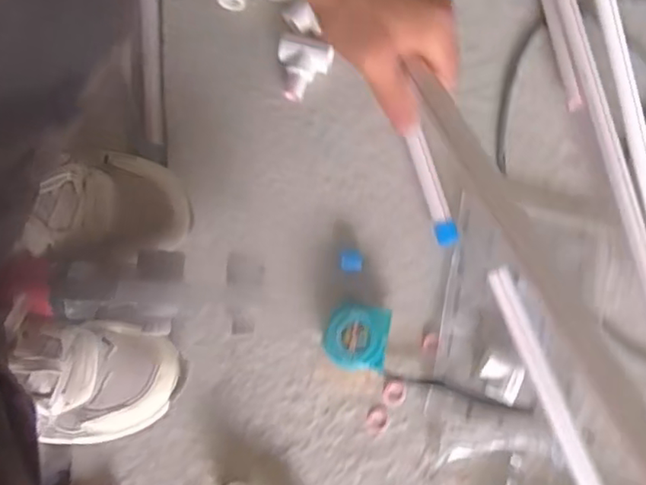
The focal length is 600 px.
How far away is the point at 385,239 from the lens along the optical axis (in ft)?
2.045

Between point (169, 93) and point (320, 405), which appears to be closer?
point (320, 405)

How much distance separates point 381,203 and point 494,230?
12.0 centimetres

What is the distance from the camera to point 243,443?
1.949 ft

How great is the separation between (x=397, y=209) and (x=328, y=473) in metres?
0.270

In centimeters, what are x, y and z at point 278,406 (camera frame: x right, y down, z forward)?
(-4.1, 16.0, 59.6)

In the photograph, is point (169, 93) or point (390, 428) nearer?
point (390, 428)

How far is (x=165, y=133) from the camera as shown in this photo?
66.0 cm

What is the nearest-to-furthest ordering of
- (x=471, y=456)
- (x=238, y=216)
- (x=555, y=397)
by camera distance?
(x=555, y=397)
(x=471, y=456)
(x=238, y=216)

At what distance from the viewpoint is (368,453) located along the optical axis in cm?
58.7

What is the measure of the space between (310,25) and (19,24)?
44.1cm

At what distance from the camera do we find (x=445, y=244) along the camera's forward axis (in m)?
0.606

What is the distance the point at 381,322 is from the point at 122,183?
279 mm

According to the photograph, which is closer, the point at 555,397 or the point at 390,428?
the point at 555,397

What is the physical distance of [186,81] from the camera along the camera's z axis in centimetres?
66.6

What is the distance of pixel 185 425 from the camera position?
0.602m

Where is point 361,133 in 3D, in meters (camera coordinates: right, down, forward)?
(0.043, -0.117, 0.642)

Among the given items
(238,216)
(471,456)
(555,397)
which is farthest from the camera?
(238,216)

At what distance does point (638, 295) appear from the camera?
572 mm

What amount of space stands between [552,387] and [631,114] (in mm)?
278

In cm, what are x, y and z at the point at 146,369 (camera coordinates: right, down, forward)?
(-15.7, 11.4, 55.8)

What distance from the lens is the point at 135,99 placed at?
0.671 metres
